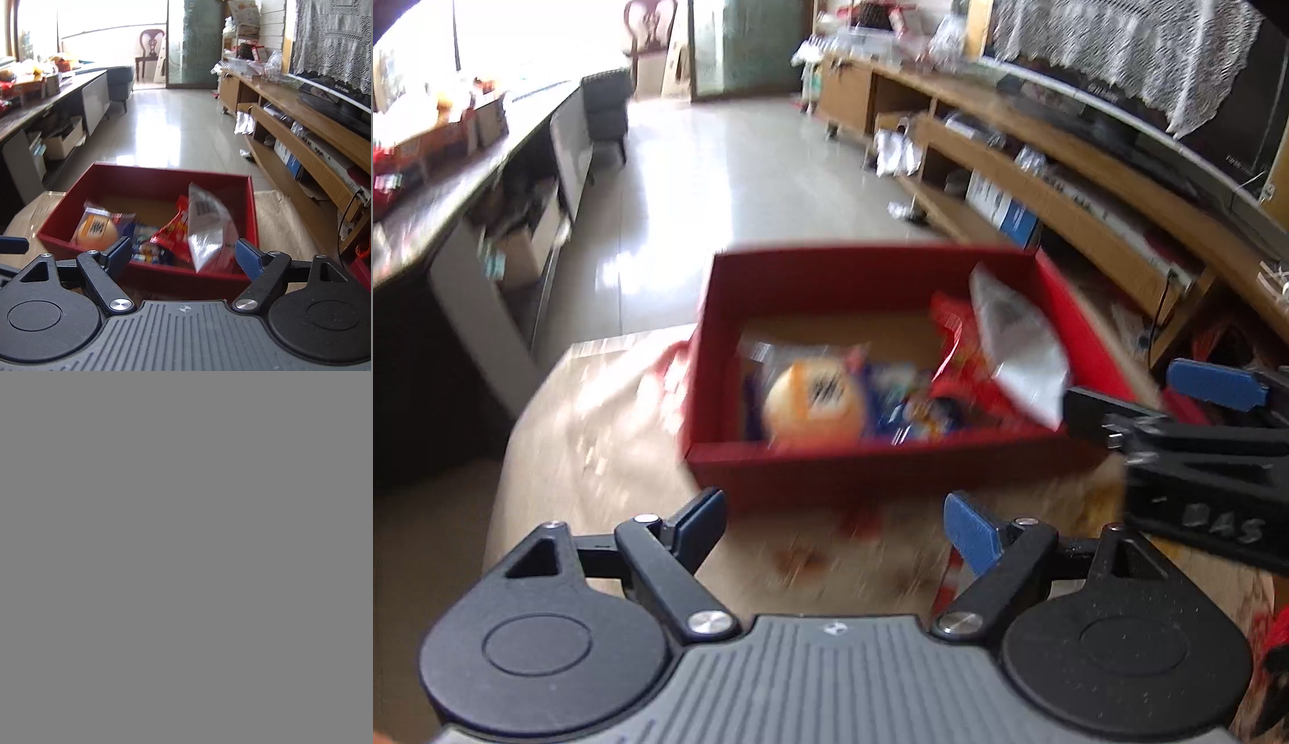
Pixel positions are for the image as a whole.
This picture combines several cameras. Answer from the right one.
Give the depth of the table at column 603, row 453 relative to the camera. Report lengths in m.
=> ~0.26 meters
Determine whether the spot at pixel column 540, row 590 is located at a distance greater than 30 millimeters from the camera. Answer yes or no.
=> yes
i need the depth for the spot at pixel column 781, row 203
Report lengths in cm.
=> ~108 centimeters
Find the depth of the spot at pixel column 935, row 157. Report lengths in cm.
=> ~88 centimeters
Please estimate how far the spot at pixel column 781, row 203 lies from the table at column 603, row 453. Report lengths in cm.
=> ~100 centimeters
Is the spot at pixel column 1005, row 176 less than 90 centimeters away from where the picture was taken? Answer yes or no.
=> yes
